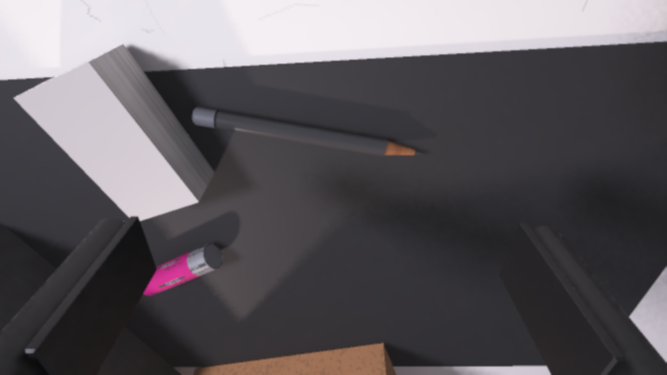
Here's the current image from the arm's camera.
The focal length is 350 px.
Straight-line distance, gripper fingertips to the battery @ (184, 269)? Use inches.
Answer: Approximately 5 in.
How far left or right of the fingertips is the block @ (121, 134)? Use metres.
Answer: Left: 0.08 m.
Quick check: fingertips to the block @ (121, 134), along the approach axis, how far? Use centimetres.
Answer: Approximately 4 cm.
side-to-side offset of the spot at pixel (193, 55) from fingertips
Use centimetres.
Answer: Left: 5 cm.
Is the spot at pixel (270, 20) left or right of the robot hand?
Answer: Left.
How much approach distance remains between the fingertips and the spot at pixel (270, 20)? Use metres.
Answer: Approximately 0.06 m.
